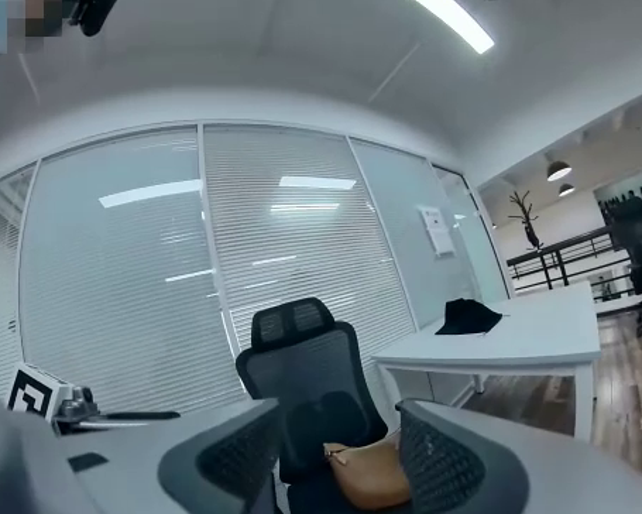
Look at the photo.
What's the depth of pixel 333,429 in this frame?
about 26.7 in
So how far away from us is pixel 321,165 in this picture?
about 59.6 in
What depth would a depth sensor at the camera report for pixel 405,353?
about 36.6 in
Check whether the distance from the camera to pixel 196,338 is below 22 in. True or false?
false
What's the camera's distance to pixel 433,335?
about 42.2 in
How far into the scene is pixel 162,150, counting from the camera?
about 42.7 in
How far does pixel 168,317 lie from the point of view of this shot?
about 31.9 in
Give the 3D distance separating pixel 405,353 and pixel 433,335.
about 10.8 in
